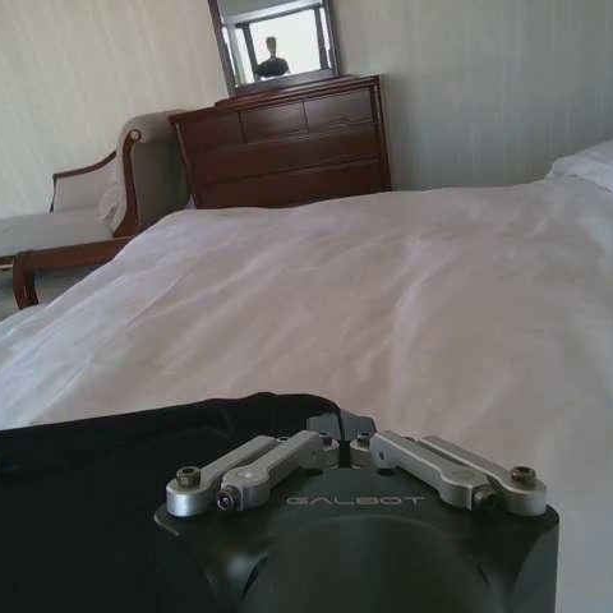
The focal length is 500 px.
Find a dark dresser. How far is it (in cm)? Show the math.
Pixel: (307, 143)
Opposite edges: (185, 163), (383, 131)
Size in the image = sqrt((383 - 185)**2 + (163 - 131)**2) = 201 px
Actual size ~ 111.0 cm
Distance from the camera = focal length * actual size / size in the image = 500 * 111.0 / 201 = 276.1 cm
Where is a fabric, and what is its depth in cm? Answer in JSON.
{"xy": [5, 236], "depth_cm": 302.2}
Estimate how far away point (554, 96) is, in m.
2.77
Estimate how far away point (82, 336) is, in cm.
72.4
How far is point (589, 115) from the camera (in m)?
2.78
